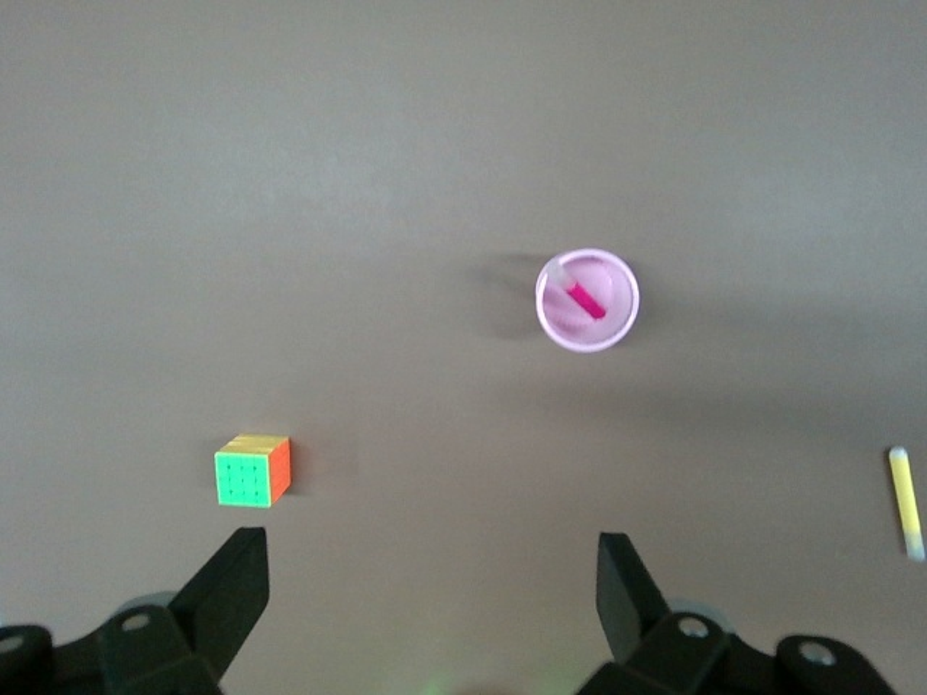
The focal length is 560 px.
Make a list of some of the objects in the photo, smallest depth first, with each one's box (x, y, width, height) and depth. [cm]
- pink marker: [548, 259, 59, 61], 48.4 cm
- pink cup: [536, 249, 104, 104], 57.0 cm
- colorful puzzle cube: [214, 434, 77, 74], 59.6 cm

